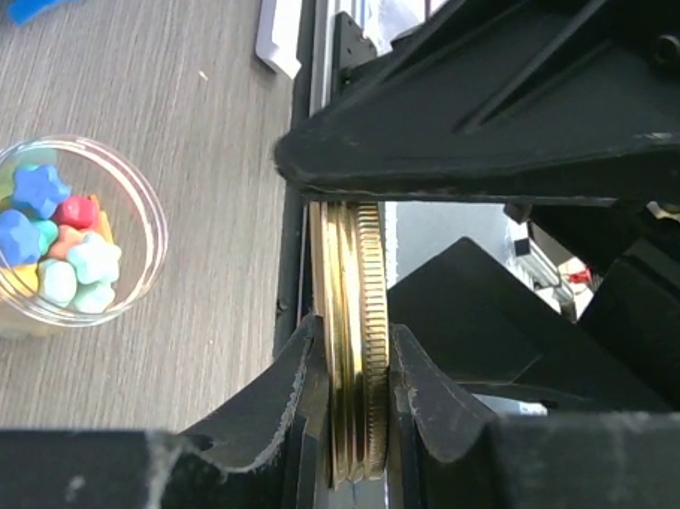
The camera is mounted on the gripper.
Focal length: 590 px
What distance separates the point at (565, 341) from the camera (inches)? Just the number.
7.7
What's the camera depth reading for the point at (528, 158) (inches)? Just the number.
4.2
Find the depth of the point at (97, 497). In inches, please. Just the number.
1.2
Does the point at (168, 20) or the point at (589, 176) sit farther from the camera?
point at (168, 20)
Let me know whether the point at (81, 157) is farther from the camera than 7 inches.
yes
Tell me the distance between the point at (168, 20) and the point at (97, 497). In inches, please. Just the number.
17.1
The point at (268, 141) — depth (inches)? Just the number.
18.8
